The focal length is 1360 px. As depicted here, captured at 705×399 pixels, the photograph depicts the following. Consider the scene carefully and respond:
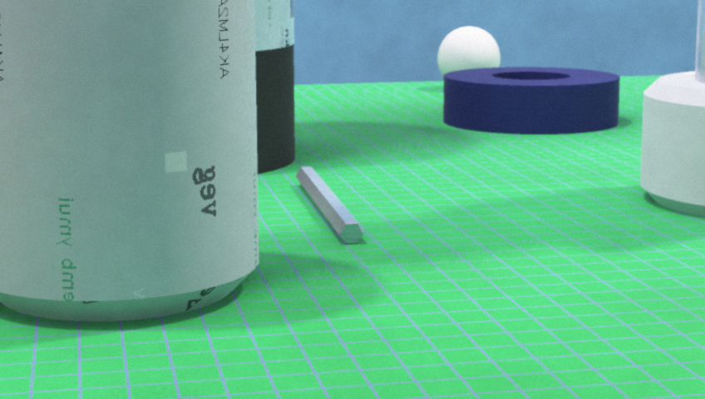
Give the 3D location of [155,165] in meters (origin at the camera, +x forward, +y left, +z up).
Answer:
(0.267, 0.039, 0.007)

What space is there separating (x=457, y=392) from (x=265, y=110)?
0.221 meters

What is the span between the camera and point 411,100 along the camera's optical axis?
0.629 m

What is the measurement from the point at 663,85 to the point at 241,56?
0.501ft

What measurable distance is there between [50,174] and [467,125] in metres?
0.291

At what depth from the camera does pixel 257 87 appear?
43.5cm

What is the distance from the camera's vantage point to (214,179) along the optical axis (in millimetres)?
275

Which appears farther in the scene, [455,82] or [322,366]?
[455,82]

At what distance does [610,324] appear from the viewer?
0.273m

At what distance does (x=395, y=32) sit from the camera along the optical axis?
3.361 feet

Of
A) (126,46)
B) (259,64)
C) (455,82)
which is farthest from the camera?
(455,82)

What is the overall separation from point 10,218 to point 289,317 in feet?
0.195

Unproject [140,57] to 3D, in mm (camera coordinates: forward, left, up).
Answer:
(262, 41, 27)

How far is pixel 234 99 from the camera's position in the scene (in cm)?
27.9

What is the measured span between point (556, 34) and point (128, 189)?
2.690 ft

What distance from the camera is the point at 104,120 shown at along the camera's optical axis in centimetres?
26.2

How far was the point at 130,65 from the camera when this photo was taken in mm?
261

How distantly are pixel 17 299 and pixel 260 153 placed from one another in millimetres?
174

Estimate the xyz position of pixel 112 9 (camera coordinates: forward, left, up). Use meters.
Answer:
(0.258, 0.046, 0.036)

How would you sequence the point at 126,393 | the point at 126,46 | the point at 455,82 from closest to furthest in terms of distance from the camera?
the point at 126,393 < the point at 126,46 < the point at 455,82

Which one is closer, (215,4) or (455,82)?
(215,4)

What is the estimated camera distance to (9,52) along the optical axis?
0.862ft

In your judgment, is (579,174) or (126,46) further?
(579,174)
